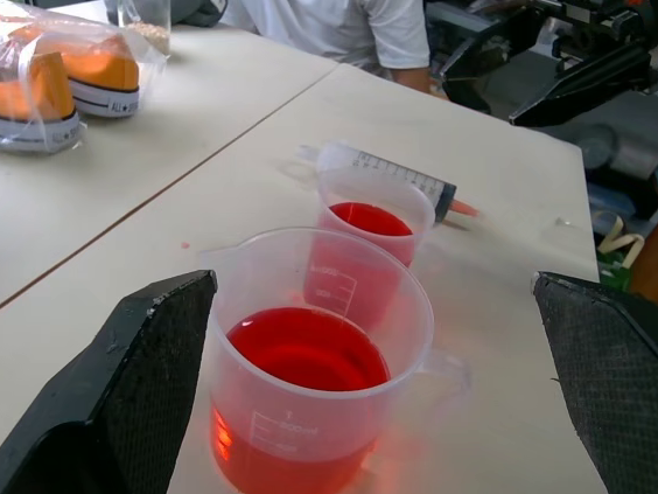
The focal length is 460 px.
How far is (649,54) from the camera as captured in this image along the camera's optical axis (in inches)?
9.60

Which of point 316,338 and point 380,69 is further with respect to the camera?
point 380,69

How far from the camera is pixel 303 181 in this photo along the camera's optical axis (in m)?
0.417

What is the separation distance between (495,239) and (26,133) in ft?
1.289

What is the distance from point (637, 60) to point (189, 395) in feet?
0.922

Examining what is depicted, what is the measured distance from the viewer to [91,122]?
412mm

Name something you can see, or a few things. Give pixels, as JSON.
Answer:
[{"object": "syringe", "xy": [393, 169]}]

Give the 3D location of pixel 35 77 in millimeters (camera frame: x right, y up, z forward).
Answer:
(-216, 125, 335)

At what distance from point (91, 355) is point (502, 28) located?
0.957ft

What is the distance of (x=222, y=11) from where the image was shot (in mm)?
677

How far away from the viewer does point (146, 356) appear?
0.218 ft

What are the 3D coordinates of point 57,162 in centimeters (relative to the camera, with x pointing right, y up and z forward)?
(-21.4, 6.7, 35.9)

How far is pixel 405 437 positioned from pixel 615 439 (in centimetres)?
18.7

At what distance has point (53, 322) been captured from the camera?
0.249 m

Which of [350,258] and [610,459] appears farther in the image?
[350,258]

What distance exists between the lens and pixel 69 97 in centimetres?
36.0

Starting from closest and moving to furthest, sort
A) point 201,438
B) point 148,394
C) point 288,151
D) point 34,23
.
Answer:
point 148,394 → point 201,438 → point 34,23 → point 288,151

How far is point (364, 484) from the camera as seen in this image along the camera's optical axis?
8.57 inches
